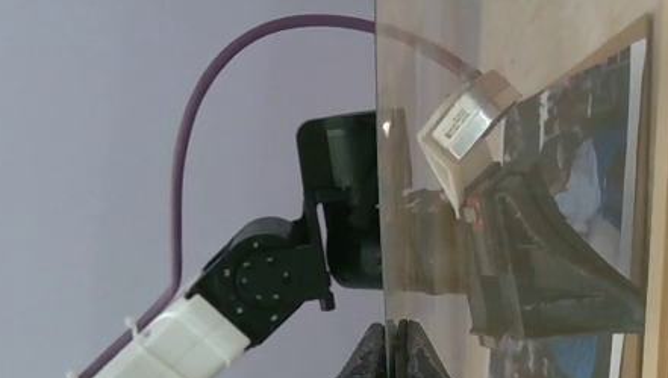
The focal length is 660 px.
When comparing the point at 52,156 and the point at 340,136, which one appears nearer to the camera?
the point at 340,136

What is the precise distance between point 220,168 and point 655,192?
0.605 meters

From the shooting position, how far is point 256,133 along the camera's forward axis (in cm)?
87.8

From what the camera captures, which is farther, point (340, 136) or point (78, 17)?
point (78, 17)

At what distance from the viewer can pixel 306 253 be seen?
1.357ft

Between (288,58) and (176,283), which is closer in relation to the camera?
(176,283)

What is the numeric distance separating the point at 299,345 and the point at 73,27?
0.490m

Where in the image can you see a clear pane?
[423, 12]

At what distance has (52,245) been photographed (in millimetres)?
843

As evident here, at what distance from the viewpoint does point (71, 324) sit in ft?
2.729

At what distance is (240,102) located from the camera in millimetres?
883

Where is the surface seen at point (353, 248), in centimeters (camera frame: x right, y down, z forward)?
(1.4, 4.0, 43.3)

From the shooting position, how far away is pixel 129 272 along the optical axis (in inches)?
33.22

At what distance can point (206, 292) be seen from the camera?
422 mm

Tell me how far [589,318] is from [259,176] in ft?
1.861

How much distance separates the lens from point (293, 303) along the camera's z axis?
1.373 ft

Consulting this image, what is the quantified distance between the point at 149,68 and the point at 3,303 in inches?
13.30

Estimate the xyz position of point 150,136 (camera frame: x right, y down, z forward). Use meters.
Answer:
(-0.227, -0.063, 0.868)
